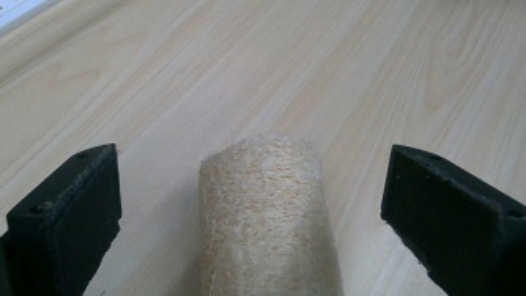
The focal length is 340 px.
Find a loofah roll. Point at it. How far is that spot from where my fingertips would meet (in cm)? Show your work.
Where the fingertips would meet: pixel (251, 164), depth ~ 11.4 cm
Loofah roll: pixel (271, 287), depth ~ 9.9 cm
Forward = object depth - fingertip depth = 9.9 - 11.4 = -1.5 cm
Right of the fingertips ~ 0.5 cm
Down from the fingertips ~ 3.5 cm
Distance = sqrt(forward**2 + right**2 + down**2) = sqrt((-1.5)**2 + 0.5**2 + 3.5**2) = 3.8 cm
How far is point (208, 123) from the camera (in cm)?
18.2
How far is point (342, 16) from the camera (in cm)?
23.3
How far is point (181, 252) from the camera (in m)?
0.147
